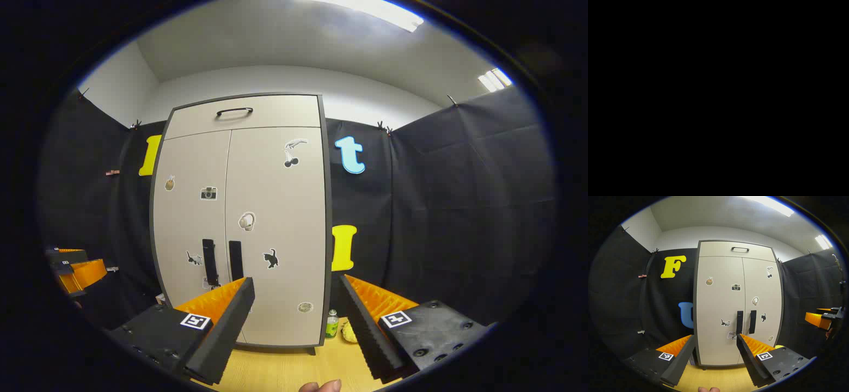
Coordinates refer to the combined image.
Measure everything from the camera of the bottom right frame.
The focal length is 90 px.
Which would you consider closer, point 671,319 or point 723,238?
point 671,319

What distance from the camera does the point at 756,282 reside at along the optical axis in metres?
0.45

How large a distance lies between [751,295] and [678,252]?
3.192ft

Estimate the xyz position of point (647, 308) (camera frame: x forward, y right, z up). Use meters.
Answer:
(0.699, -0.751, -0.167)

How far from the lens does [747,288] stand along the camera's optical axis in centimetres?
44.9

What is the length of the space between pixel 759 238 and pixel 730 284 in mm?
1382

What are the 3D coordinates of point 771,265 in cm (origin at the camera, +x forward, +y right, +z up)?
(46.4, 33.8, 20.6)

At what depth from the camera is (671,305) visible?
0.80 meters

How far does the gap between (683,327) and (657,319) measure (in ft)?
1.00

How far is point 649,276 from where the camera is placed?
0.72 meters

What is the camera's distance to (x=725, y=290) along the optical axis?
1.471 feet

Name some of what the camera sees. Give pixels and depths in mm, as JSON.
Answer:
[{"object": "tall beige shoe cabinet", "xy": [720, 348], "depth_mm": 428}, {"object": "curved handle", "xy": [740, 248], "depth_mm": 481}]

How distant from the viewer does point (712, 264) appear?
1.522 ft

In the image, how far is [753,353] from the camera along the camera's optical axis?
0.246ft

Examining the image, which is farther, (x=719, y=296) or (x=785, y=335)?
(x=785, y=335)

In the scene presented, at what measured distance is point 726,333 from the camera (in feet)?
1.42

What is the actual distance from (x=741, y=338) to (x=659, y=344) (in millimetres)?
1119

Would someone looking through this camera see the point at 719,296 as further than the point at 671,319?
No
